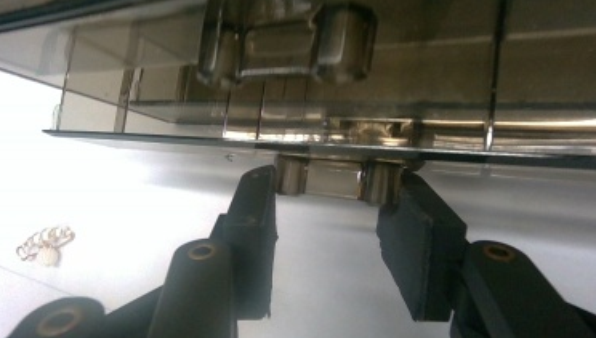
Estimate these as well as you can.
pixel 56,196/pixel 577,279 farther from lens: pixel 56,196
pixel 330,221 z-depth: 15 centimetres
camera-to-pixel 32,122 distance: 26 centimetres
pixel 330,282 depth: 14 centimetres
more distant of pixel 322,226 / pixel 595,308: pixel 322,226
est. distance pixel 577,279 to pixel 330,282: 8 centimetres
